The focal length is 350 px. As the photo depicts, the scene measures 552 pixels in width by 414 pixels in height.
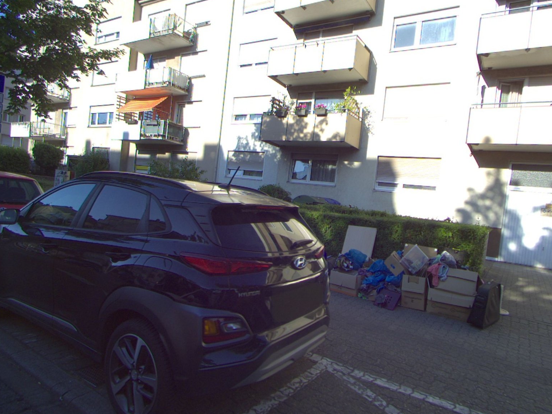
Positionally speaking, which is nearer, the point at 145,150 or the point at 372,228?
the point at 372,228

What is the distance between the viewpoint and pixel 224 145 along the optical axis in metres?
19.1

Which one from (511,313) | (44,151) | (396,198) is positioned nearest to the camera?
(511,313)

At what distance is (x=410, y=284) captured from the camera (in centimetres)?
528

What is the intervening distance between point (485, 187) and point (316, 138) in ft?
21.0

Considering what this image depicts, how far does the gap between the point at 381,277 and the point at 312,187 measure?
1024 cm

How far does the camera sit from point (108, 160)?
958 inches

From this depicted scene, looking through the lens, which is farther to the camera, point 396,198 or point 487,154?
point 396,198

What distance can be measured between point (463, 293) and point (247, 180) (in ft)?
46.0

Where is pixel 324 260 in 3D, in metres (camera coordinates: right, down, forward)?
(0.42, 0.44, 3.01)

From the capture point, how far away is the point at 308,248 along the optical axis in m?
2.81

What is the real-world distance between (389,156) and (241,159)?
7.85 m

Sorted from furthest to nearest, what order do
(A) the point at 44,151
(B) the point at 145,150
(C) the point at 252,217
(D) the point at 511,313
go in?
(A) the point at 44,151 > (B) the point at 145,150 > (D) the point at 511,313 > (C) the point at 252,217

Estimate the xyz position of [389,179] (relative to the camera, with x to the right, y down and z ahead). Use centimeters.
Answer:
(455, -106, 1393)

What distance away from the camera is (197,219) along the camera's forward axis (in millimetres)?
2324

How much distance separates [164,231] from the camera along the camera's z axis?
2.39 meters

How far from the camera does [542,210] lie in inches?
429

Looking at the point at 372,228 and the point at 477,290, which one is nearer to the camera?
the point at 477,290

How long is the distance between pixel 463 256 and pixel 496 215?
24.7 ft

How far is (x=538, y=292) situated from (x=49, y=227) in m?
8.59

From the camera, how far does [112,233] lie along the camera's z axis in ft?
8.62

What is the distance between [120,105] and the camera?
78.2ft

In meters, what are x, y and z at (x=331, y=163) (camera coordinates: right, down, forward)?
(2.50, -1.89, 15.77)
